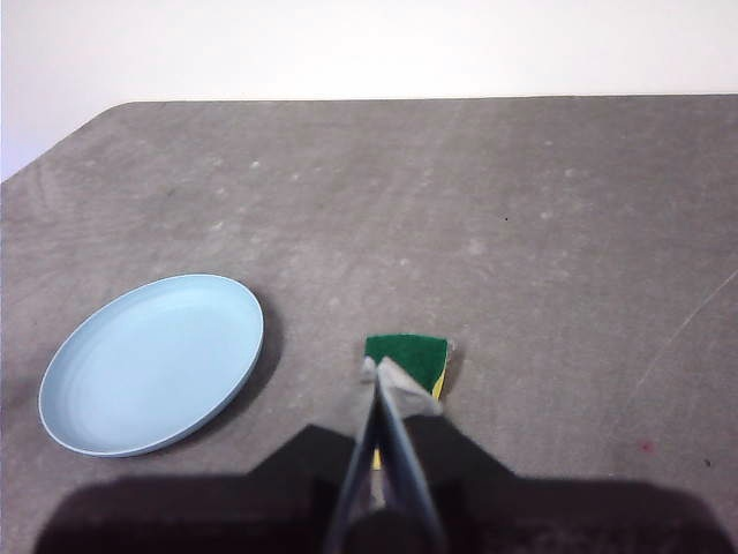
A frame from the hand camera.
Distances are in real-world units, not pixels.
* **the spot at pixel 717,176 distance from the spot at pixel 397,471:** 59.8 cm
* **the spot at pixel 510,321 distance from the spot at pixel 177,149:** 61.4 cm
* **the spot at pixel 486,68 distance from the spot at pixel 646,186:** 31.2 cm
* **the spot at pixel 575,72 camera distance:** 72.3 cm
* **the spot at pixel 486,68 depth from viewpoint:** 75.8 cm
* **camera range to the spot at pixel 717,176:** 55.7 cm
